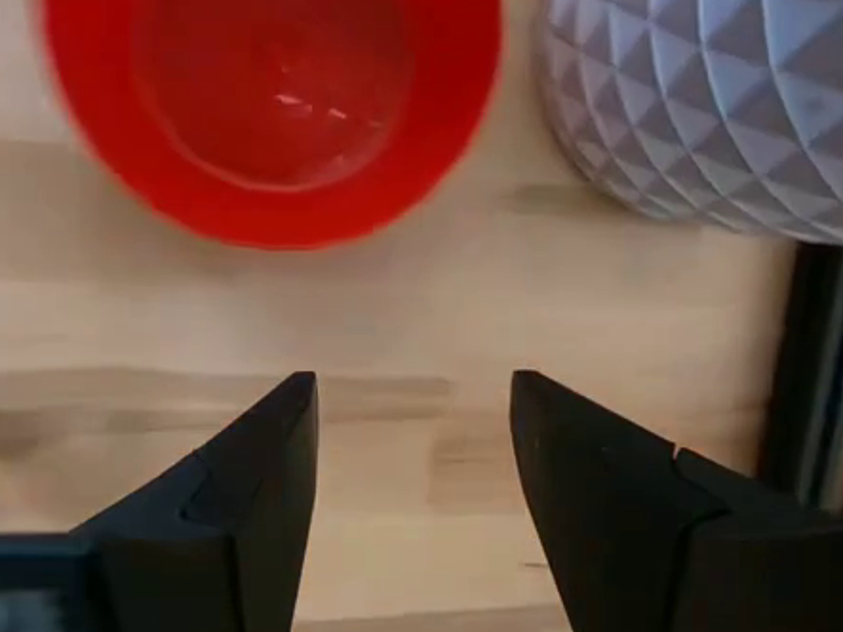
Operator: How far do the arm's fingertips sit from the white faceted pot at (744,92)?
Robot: 0.098 metres.
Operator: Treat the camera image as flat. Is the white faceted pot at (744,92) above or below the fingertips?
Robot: Above.
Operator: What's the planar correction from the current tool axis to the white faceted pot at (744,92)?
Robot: 0.071 metres to the right, 0.051 metres up.
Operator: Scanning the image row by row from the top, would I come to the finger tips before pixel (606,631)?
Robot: Yes.
